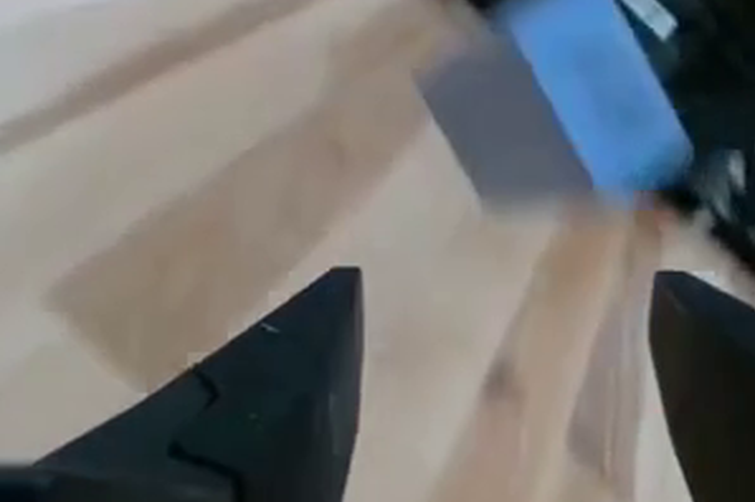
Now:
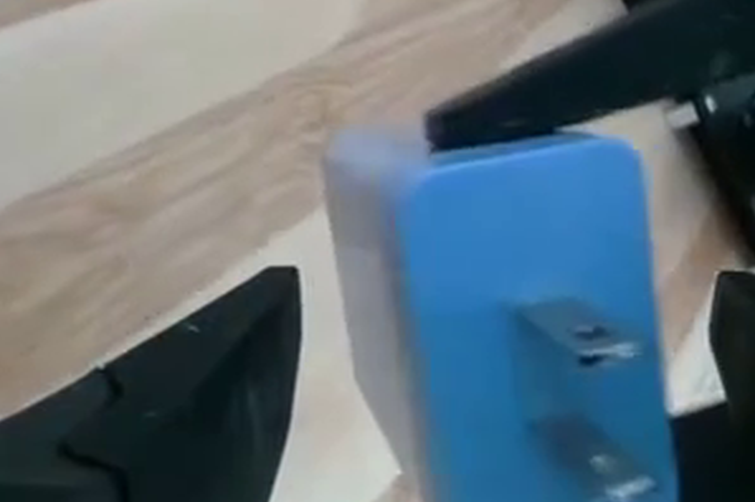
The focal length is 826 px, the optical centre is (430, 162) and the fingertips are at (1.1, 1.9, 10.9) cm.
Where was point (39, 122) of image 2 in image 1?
[142, 166]
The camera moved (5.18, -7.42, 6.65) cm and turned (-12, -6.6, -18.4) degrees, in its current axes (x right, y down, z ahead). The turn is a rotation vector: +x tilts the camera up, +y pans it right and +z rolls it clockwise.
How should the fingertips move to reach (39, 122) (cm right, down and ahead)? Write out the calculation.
In image 1: (142, 166)
Lens distortion: small
Corrected for the turn = (142, 166) rotated by (12, 6.6, 18.4) degrees = (277, -81)
Shift in x = 277 - 39 = 238 px
Pixels from centre = 277 - 430 = -153 px
Depth = (focal length * move right - pixels from centre * move ahead) / shift = (826 * 5.18 - (-153) * 6.65) / 238 = (4278.68 - (-1017.45)) / 238 = 5296.13 / 238 = 22.3 cm
Right of the camera = (x - centre x) * depth / focal length = (39 - 430) * 22.3 / 826 = -10.6 cm
Down from the camera = (y - centre y) * depth / focal length = (122 - 162) * 22.3 / 826 = -1.1 cm
Offset = (right, down, depth) - fingertips = (-10.6, -1.1, 22.3) - (1.1, 1.9, 10.9) = (-11.7, -3.0, 11.4) cm
If I closed now, would that point be between the fingertips? no
